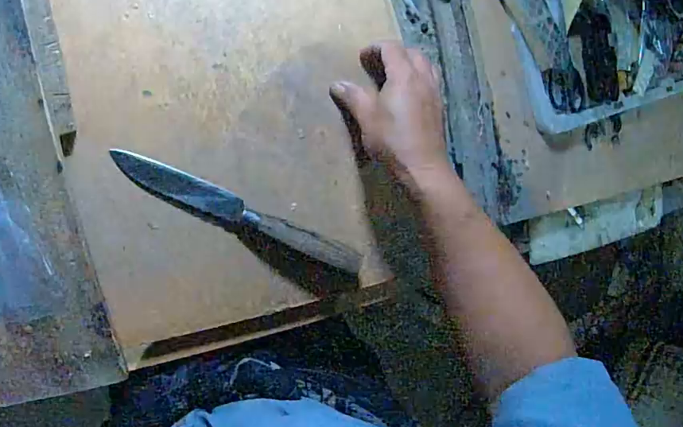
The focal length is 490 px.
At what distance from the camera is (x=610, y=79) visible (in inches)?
21.80

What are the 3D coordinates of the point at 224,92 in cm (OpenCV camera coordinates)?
(-10.6, -11.4, 44.1)

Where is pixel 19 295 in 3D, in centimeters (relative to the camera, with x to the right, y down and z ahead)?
(-27.9, 7.2, 35.8)

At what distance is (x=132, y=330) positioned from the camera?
437 millimetres

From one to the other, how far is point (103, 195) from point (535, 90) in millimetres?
474

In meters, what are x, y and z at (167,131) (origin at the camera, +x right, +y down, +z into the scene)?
(-0.157, -0.078, 0.428)

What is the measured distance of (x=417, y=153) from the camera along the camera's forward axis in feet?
1.327

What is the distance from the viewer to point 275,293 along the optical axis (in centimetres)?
47.6

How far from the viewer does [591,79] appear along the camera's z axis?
0.543m

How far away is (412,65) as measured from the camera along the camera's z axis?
42.3cm

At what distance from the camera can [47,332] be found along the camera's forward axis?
0.374 meters

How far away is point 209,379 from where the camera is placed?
44.0 centimetres

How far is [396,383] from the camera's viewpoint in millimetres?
425
